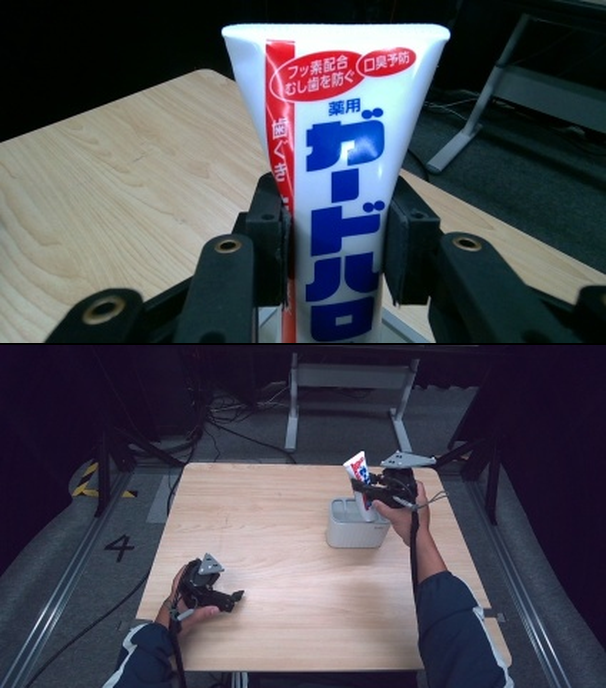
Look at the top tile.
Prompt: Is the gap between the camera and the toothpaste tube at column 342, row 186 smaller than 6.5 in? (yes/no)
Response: yes

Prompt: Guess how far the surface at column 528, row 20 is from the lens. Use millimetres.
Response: 1242 mm

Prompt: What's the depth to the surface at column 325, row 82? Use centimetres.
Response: 7.1 cm

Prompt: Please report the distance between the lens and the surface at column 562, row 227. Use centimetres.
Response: 122.4 cm

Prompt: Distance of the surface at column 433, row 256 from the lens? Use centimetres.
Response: 7.3 cm

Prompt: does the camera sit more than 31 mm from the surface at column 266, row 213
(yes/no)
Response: yes

